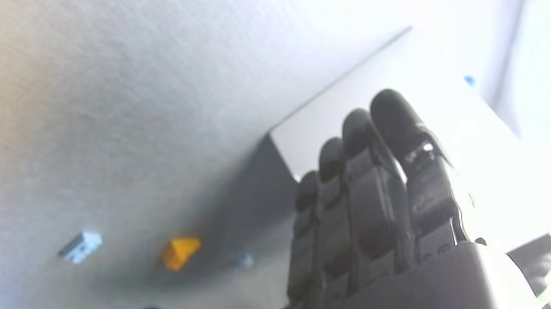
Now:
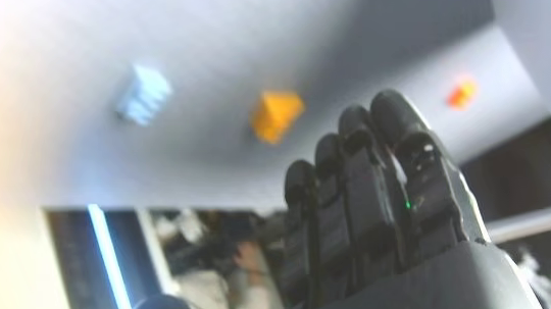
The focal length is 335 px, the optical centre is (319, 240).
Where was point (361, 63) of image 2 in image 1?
[241, 220]
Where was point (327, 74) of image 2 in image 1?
[217, 227]
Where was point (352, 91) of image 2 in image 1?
[238, 234]
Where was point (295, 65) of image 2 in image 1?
[194, 224]
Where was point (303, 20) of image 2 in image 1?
[197, 203]
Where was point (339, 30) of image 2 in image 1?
[222, 206]
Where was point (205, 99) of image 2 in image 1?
[127, 245]
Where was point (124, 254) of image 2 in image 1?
out of view
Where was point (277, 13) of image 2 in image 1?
[180, 201]
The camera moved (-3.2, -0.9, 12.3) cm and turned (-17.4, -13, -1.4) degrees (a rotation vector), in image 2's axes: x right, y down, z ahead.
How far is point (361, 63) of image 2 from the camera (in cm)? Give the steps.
In image 1: (241, 220)
Lens distortion: small
With the camera's turn undone = (241, 220) rotated by (17.4, 13, 1.4) degrees = (318, 113)
Parallax in y = 113 − 63 = 50 px
Pixels from centre = 113 − 240 = -127 px
Depth = (focal length × move down − pixels from centre × move ahead) / parallax = (335 × (-0.9) − (-127) × 12.3) / 50 = (-301.5 − (-1562.1)) / 50 = 1260.6 / 50 = 25.2 cm
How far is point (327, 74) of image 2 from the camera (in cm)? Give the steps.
In image 1: (217, 227)
Lens distortion: small
With the camera's turn undone = (217, 227) rotated by (17.4, 13, 1.4) degrees = (295, 121)
Parallax in y = 121 − 74 = 47 px
Pixels from centre = 121 − 240 = -119 px
Depth = (focal length × move down − pixels from centre × move ahead) / parallax = (335 × (-0.9) − (-119) × 12.3) / 47 = (-301.5 − (-1463.7)) / 47 = 1162.2 / 47 = 24.7 cm
